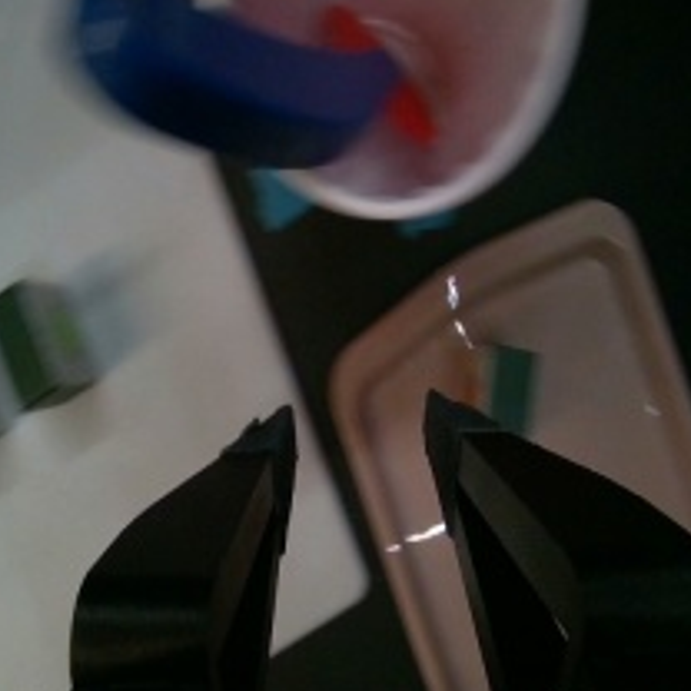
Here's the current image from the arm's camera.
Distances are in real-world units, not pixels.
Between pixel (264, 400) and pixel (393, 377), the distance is 6.4 cm.
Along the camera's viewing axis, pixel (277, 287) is 25.4 cm out.
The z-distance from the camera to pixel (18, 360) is 22.6 cm.
